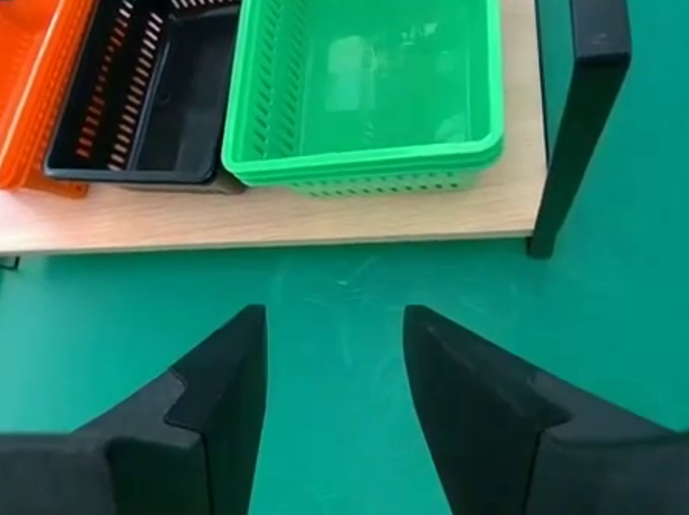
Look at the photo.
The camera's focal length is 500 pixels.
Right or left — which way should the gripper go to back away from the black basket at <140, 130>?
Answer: right
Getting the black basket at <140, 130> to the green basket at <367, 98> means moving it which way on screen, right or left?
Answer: right
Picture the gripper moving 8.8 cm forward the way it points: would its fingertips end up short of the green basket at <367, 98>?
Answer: Yes
